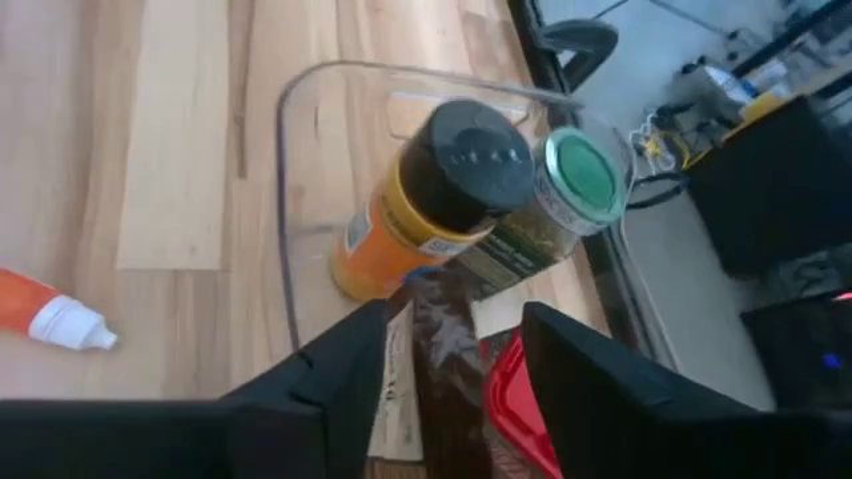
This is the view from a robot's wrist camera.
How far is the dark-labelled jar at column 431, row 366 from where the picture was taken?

126mm

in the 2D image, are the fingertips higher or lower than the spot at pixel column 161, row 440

higher

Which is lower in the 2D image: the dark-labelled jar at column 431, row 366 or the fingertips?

the dark-labelled jar at column 431, row 366

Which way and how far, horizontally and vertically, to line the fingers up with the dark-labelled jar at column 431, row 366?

left by 8mm; down by 23mm

